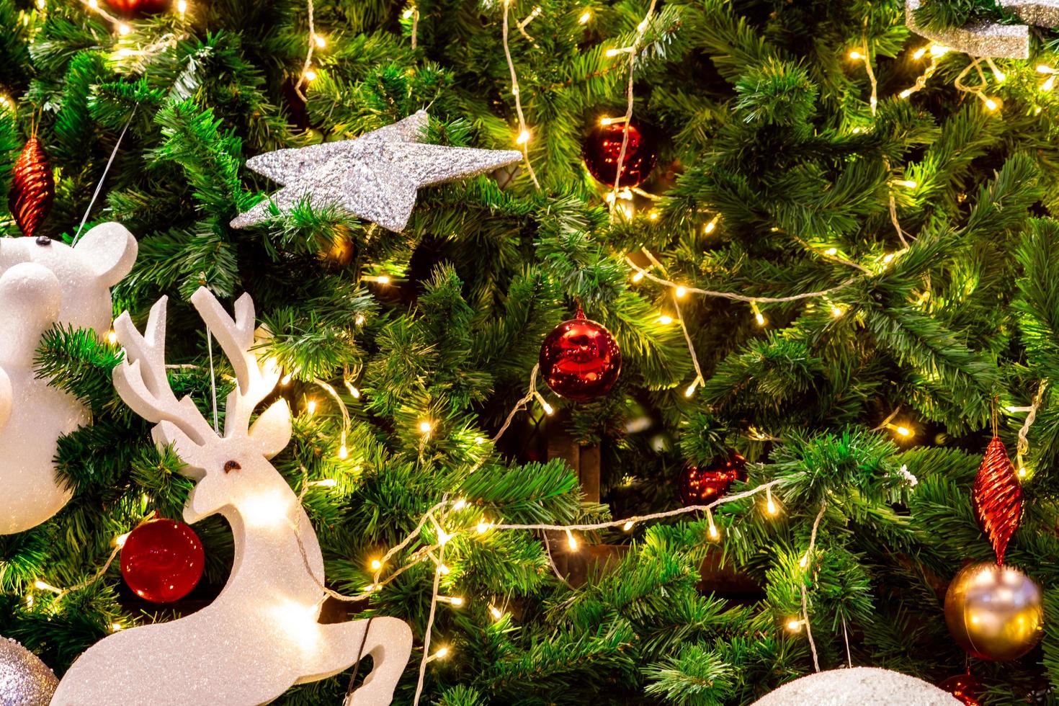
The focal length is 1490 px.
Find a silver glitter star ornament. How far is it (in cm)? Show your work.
Position in the image: (367, 173)
Edges: (232, 222), (520, 153)
Apparent size = sqrt((520 - 232)**2 + (222 - 153)**2) = 296 px
Physical size ~ 29.5 cm
Distance = focal length * physical size / apparent size = 1490 * 29.5 / 296 = 148.5 cm
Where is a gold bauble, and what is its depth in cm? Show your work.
Position in the image: (995, 611)
Edges: (952, 579), (1036, 644)
Apparent size = sqrt((1036 - 952)**2 + (644 - 579)**2) = 106 px
Physical size ~ 10.1 cm
Distance = focal length * physical size / apparent size = 1490 * 10.1 / 106 = 142.0 cm
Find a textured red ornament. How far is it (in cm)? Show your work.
Position in the image: (997, 498)
Edges: (995, 436), (1000, 563)
Apparent size = sqrt((1000 - 995)**2 + (563 - 436)**2) = 127 px
Physical size ~ 12.0 cm
Distance = focal length * physical size / apparent size = 1490 * 12.0 / 127 = 140.8 cm
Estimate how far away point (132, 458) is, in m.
1.37
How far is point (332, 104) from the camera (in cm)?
160.4
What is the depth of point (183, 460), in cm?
135.5
